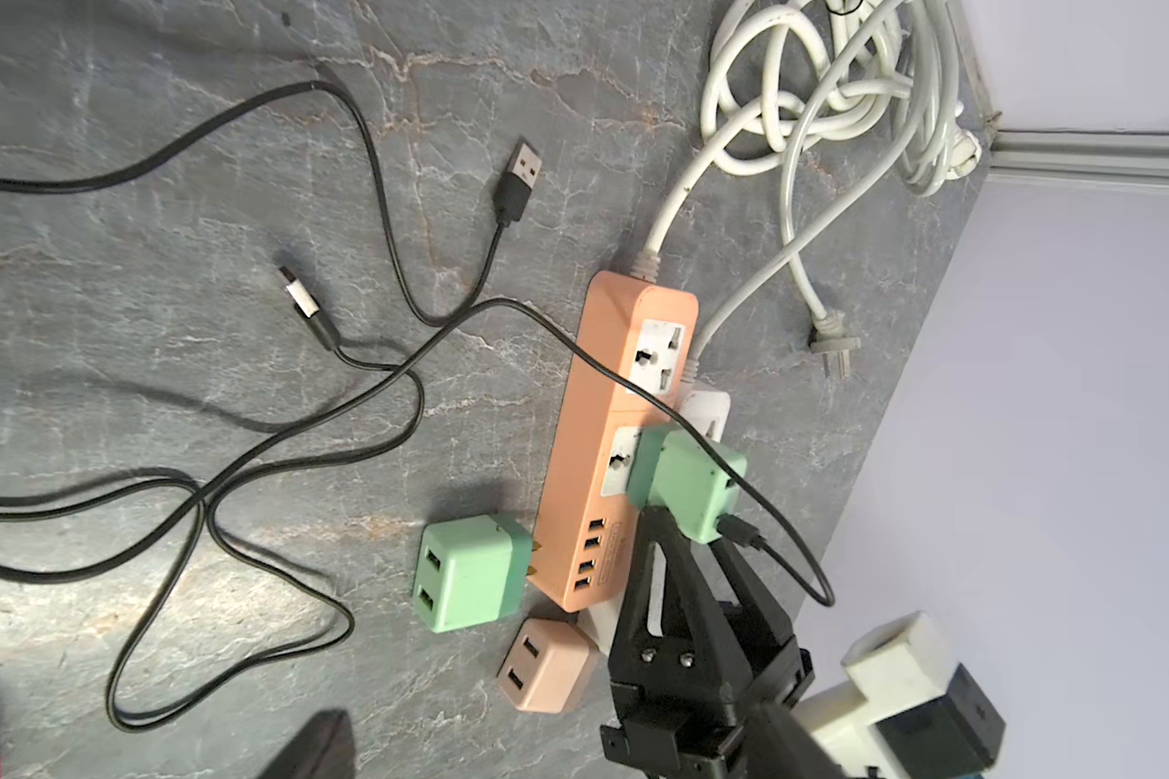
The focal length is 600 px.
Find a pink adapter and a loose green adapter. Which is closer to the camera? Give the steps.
Pink adapter: at (544, 668), depth ≈ 31.6 cm
Loose green adapter: at (473, 570), depth ≈ 25.7 cm
Comparison: 25.7 < 31.6
Closer: loose green adapter
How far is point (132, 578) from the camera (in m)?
0.20
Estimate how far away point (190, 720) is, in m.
0.22
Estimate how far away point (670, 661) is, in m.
0.25
